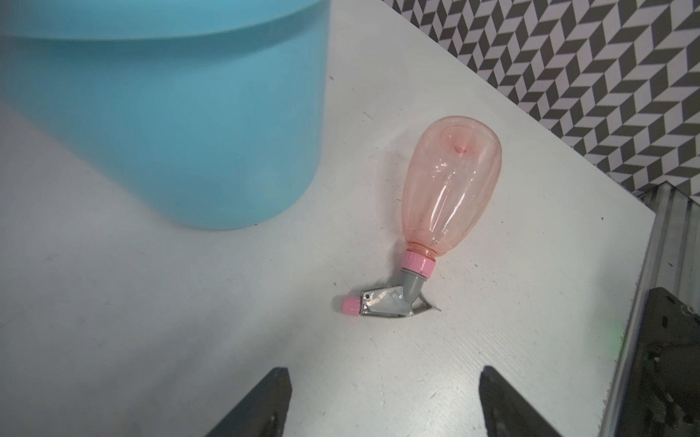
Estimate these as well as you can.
Input: Looking from the camera, how much further away is point 247,311 than point 144,166? (Unit: cm) Answer in JSON.
Output: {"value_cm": 7.1}
Input: From the camera's viewpoint, is point 89,70 closer in than point 555,101? Answer in JSON.
Output: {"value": true}
Input: Can you tell how far point 424,370 is from the camera? (Unit: cm) Answer in JSON.
Output: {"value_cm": 21.1}
Input: Of point 229,167 and point 100,306, which sits deeper in the scene? Answer in JSON.
Output: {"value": "point 100,306"}
Input: Straight-line distance, point 424,370 to point 555,101? (Unit: cm) Answer in JSON.
Output: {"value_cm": 46.9}
Input: Roughly how far is point 247,311 from point 144,166 in the actual scene? (Unit: cm) Answer in JSON.
Output: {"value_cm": 12.0}
Input: Estimate the real-world distance between point 229,167 and point 89,70. (Unit: cm) Answer in JSON.
Output: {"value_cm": 6.3}
